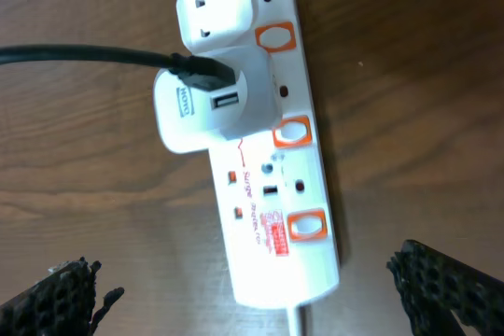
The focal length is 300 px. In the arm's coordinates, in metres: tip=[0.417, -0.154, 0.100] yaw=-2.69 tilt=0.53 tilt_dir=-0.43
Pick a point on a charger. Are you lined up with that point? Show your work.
Charger: pixel (205, 118)
Going straight down, the gripper lands at: (286, 222)
Error right in the image ≈ -0.034 m
Error up in the image ≈ 0.058 m
Image right, in the arm's axes = (cos(yaw), sin(yaw)) = (cos(-2.69), sin(-2.69)) = (-0.900, -0.436)
Image up, in the arm's axes = (-sin(yaw), cos(yaw)) = (0.436, -0.900)
Move = error right × image right + error up × image up = -0.034 × (-0.900, -0.436) + 0.058 × (0.436, -0.900) = (0.056, -0.037) m
New position = tip + move = (0.417, -0.154) + (0.056, -0.037) = (0.473, -0.191) m
Length of the move = √(0.056² + (-0.037)²) = 0.067 m
Lined up (within 0.02 m)? 0.067 ≥ 0.02, so no
